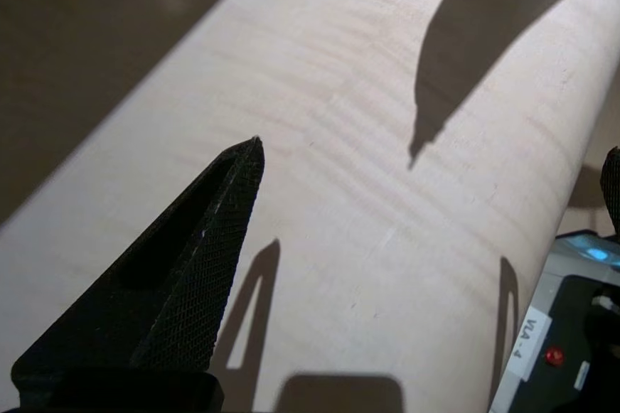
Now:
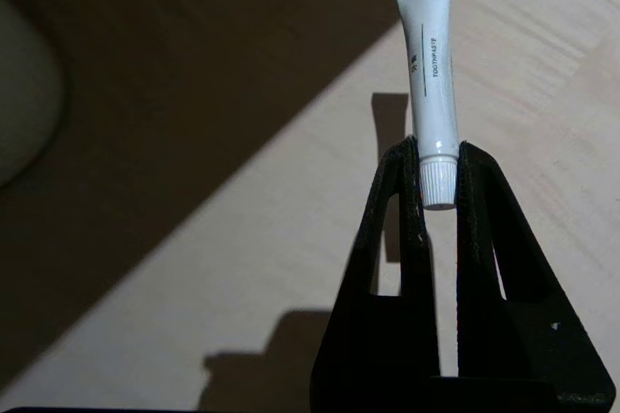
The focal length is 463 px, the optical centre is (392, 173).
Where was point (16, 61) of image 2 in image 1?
out of view
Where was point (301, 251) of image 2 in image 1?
[206, 132]
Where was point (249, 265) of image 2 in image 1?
[162, 148]
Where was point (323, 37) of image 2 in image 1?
out of view
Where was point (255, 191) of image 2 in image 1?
[160, 93]
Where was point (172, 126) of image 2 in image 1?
[77, 54]
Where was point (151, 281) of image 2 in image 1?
[77, 173]
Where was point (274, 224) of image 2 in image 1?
[179, 115]
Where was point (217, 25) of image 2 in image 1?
out of view
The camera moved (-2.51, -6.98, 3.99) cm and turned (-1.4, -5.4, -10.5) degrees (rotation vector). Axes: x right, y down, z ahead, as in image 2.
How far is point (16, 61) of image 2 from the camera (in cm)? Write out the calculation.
In image 1: out of view, so can't triangulate
Depth ≈ 16.8 cm
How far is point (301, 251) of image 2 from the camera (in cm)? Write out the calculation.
In image 1: (206, 132)
Lens distortion: small
With the camera's turn undone = (206, 132) rotated by (1.4, 5.4, 10.5) degrees = (265, 94)
Parallax in y = 94 − 251 = -157 px
Pixels from centre = 94 − 173 = -79 px
Depth = (focal length × move down − pixels from centre × move ahead) / parallax = (463 × (-6.98) − (-79) × 3.99) / (-157) = (-3231.74 − (-315.21)) / (-157) = -2916.53 / (-157) = 18.6 cm
